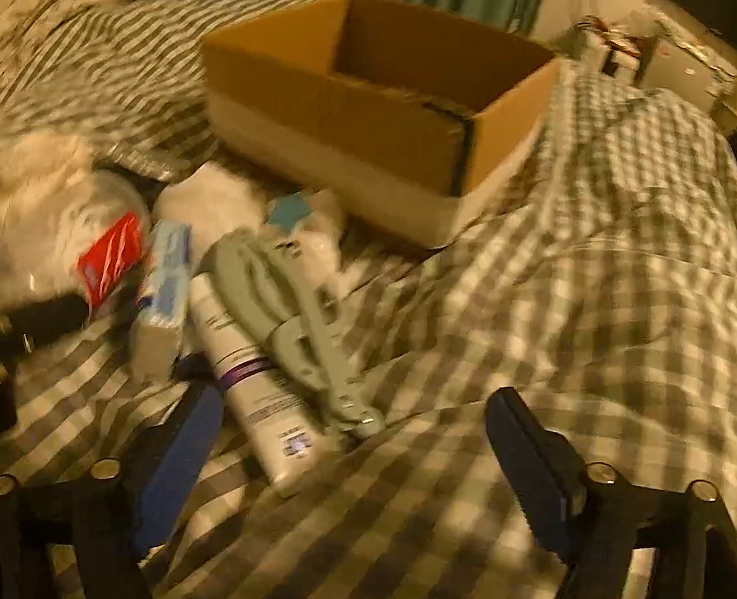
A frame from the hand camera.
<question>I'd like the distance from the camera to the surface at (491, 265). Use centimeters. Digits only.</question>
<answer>22.5</answer>
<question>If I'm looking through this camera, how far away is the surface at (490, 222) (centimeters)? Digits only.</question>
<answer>26.2</answer>
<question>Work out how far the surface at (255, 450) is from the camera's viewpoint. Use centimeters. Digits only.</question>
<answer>15.6</answer>
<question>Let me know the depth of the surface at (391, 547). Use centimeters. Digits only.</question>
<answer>10.3</answer>
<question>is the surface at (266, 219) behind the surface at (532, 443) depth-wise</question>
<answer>Yes.</answer>
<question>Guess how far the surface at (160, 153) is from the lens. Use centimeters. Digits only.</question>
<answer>28.0</answer>
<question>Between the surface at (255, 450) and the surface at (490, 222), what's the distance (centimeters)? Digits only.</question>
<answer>20.3</answer>
